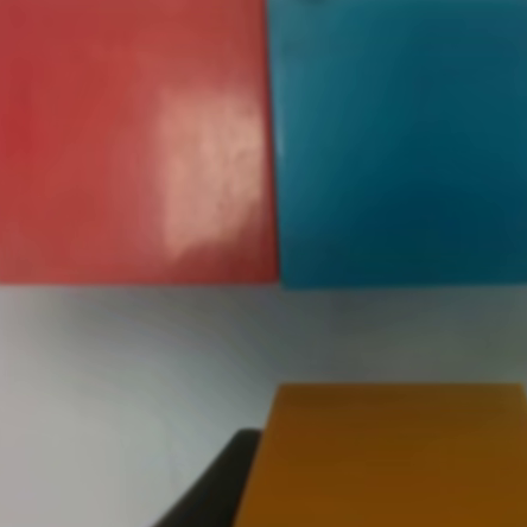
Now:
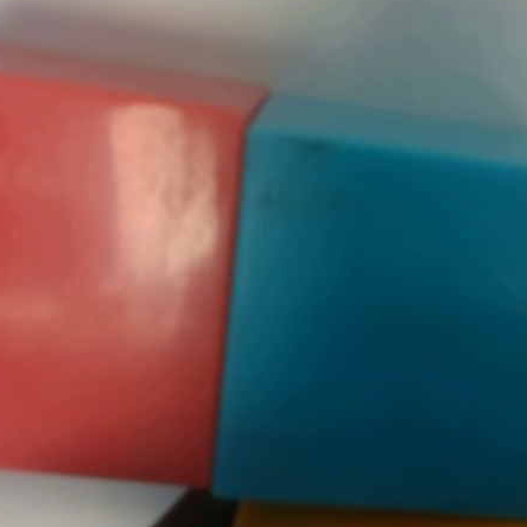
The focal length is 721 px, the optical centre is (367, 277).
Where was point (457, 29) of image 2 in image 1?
out of view
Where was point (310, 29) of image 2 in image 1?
out of view
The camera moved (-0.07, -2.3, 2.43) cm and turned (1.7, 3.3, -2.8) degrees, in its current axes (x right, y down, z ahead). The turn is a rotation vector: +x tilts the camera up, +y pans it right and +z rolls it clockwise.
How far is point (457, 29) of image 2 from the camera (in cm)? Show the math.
Same point in image 1: out of view, so can't triangulate
Depth ≈ 11.5 cm
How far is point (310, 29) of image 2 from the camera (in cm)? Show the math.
Same point in image 1: out of view, so can't triangulate
Depth ≈ 11.3 cm
